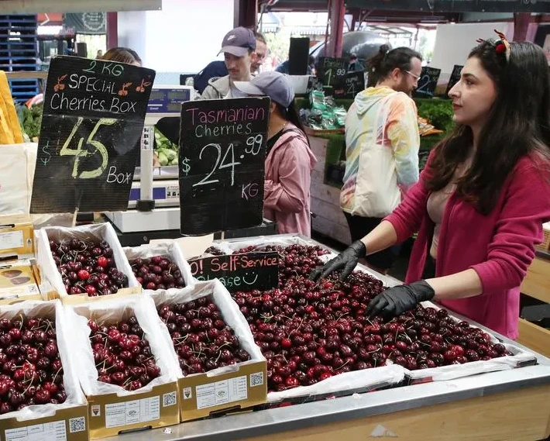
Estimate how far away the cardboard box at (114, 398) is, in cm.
145.0
